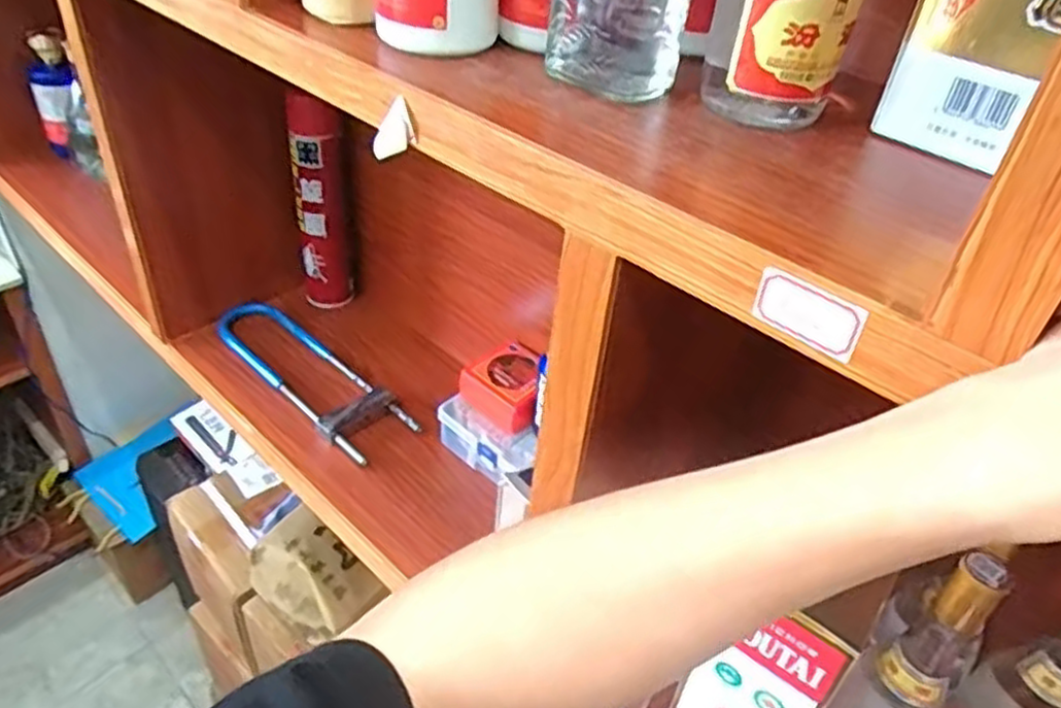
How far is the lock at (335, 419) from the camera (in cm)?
93.6
